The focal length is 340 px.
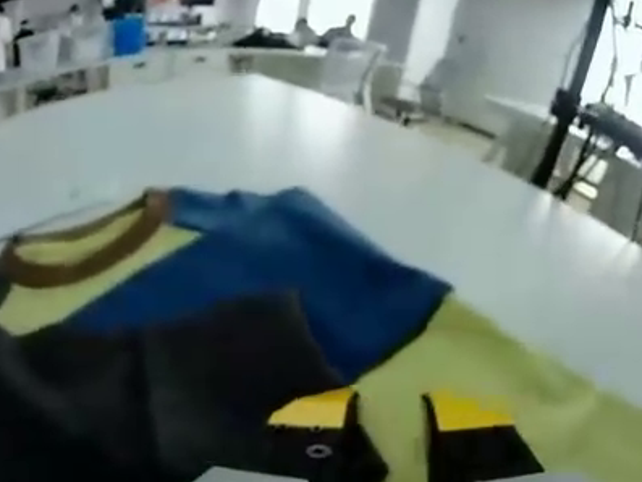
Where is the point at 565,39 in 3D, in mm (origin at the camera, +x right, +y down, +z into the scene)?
(2695, -2438, 2736)

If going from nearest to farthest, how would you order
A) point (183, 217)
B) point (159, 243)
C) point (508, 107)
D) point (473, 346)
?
point (473, 346) → point (159, 243) → point (183, 217) → point (508, 107)

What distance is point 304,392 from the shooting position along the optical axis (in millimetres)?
122

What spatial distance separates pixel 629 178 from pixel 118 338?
85.56 inches

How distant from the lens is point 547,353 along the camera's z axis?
14.9 cm

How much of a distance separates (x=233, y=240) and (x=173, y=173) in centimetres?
12.8

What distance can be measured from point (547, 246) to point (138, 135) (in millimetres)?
460

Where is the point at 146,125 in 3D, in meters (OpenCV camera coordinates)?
(-0.241, -0.152, 0.402)

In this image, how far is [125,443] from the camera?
0.09m

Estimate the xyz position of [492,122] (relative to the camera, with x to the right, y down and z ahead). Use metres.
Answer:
(2.106, -1.540, 3.769)

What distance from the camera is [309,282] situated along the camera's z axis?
0.577ft

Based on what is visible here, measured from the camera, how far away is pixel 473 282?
0.20 metres

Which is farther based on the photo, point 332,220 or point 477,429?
point 332,220

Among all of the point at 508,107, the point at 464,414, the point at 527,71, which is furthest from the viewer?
the point at 527,71

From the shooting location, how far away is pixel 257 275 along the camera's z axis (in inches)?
6.99

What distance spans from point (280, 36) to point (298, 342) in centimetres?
261.2

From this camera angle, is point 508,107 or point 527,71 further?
point 527,71

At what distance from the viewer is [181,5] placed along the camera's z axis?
3733 mm

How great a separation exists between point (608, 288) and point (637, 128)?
12.50 inches

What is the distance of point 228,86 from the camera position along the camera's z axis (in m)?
0.66

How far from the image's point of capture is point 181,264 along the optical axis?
17.9 cm

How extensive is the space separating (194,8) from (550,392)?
221.39 inches

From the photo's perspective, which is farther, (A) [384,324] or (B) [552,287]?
(B) [552,287]
